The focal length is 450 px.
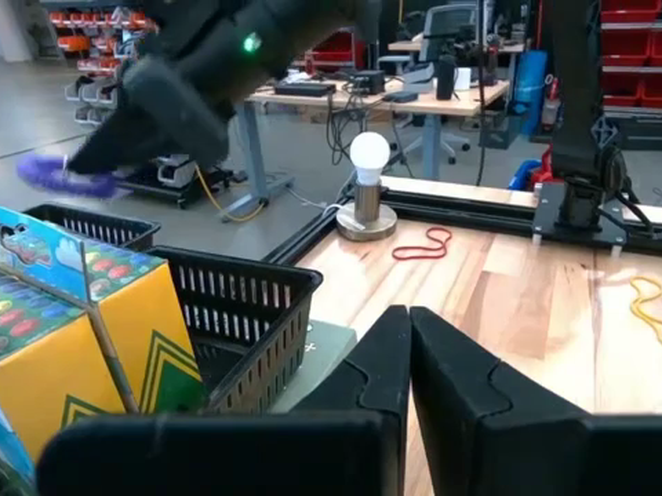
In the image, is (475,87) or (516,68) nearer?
(475,87)

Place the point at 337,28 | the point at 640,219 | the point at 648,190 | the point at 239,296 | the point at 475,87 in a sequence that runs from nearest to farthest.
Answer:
the point at 239,296, the point at 337,28, the point at 640,219, the point at 475,87, the point at 648,190

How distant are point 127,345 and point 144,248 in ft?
0.508

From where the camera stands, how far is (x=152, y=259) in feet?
0.506

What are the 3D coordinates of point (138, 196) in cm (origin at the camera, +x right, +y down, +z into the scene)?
(-135.8, -36.7, 329.2)

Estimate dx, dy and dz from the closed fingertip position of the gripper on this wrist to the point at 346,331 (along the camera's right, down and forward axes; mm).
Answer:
(-10, 30, 159)

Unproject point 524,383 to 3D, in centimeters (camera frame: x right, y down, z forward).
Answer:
(2.9, 2.0, 6.4)

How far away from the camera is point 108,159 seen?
285mm

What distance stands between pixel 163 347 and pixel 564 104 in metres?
0.554

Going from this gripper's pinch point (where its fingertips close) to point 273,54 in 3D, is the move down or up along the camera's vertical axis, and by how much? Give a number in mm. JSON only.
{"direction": "up", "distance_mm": 136}

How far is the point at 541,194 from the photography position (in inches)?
27.85

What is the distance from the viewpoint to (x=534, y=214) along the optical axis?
0.683m

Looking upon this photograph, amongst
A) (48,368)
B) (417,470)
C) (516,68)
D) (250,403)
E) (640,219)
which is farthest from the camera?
(516,68)

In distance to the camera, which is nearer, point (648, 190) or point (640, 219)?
point (640, 219)

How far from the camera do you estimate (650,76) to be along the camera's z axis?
329.8 cm

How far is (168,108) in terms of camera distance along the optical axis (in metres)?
0.213

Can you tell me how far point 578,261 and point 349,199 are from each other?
14.99 inches

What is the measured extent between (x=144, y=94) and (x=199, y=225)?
2.692 m

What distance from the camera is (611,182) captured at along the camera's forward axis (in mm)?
570

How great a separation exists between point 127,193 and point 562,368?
3432 mm

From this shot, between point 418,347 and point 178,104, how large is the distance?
177 mm

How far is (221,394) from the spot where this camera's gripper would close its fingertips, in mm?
87

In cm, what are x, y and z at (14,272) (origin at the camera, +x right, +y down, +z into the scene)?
(-10.1, 0.8, 15.0)

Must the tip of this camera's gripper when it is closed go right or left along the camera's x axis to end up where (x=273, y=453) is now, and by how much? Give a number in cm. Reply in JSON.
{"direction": "left", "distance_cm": 2.4}

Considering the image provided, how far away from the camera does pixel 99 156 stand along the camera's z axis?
28.4cm

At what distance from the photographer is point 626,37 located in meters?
3.263

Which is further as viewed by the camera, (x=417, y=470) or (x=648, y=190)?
(x=648, y=190)
